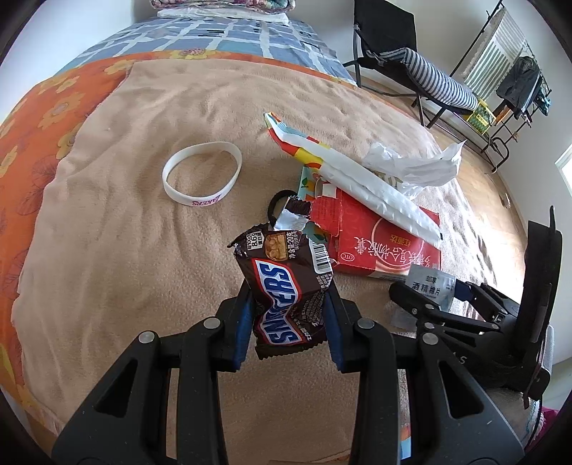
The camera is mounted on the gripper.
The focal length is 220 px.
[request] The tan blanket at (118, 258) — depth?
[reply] The tan blanket at (118, 258) sits about 0.124 metres away.
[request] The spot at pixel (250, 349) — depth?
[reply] The spot at pixel (250, 349) sits about 0.127 metres away.
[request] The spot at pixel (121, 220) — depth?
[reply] The spot at pixel (121, 220) sits about 0.136 metres away.
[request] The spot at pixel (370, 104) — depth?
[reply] The spot at pixel (370, 104) sits about 0.356 metres away.
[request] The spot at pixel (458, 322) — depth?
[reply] The spot at pixel (458, 322) sits about 0.107 metres away.
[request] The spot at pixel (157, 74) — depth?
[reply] The spot at pixel (157, 74) sits about 0.227 metres away.
